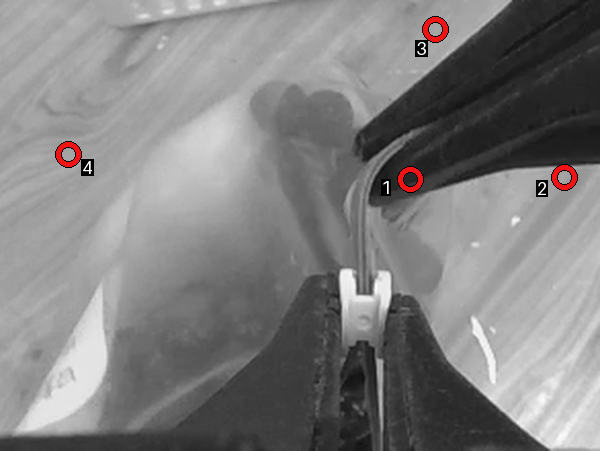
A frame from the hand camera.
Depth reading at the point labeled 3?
Approx. 45.4 centimeters.
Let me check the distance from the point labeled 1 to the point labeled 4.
Approx. 32.2 centimeters.
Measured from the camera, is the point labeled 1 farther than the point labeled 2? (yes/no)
No.
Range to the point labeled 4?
Approx. 42.7 centimeters.
